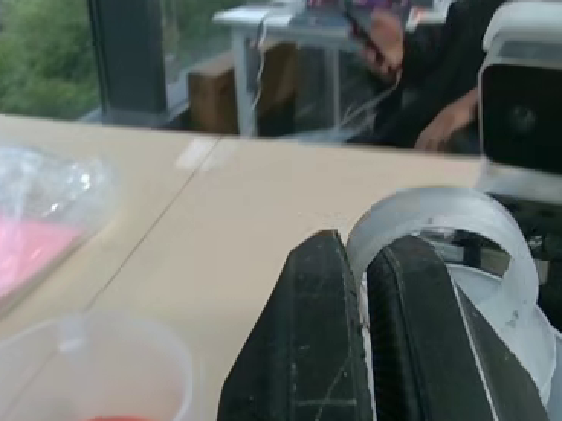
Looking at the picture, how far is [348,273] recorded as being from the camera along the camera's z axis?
7.8cm

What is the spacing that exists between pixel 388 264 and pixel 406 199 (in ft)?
0.077

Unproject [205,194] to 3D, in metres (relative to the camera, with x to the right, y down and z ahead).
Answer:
(-0.073, -0.015, 0.586)

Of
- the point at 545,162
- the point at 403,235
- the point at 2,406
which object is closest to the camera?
the point at 403,235

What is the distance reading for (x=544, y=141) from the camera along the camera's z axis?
17.1 centimetres

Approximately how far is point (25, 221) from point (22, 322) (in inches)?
4.80

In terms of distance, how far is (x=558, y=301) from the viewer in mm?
177

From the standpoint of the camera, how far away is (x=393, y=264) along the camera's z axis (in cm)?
8.0

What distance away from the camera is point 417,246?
0.084 m

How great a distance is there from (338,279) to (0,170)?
0.532 meters

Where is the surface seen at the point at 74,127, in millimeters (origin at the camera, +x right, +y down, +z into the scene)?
(-247, -99, 728)

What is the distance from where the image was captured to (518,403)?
6.1cm

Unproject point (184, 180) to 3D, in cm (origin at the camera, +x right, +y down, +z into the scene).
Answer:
(-9.7, -2.9, 61.0)

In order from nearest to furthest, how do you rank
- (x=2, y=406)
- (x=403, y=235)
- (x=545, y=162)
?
(x=403, y=235) → (x=545, y=162) → (x=2, y=406)

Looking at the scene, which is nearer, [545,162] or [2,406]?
[545,162]

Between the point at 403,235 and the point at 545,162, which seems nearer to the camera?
the point at 403,235

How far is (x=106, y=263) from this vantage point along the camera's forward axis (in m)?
0.475

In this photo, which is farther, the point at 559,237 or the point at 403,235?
the point at 559,237

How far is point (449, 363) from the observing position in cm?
6.3

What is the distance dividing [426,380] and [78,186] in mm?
506

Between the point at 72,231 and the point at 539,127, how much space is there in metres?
0.421

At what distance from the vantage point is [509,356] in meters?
0.067
